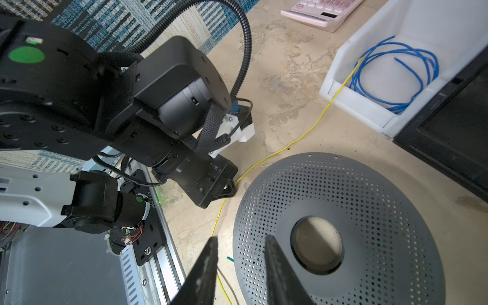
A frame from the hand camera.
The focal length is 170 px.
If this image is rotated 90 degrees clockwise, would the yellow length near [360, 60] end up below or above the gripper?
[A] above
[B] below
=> B
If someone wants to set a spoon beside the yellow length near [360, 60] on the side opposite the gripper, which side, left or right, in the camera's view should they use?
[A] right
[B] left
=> A
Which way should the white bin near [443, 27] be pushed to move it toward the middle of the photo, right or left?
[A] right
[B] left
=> B
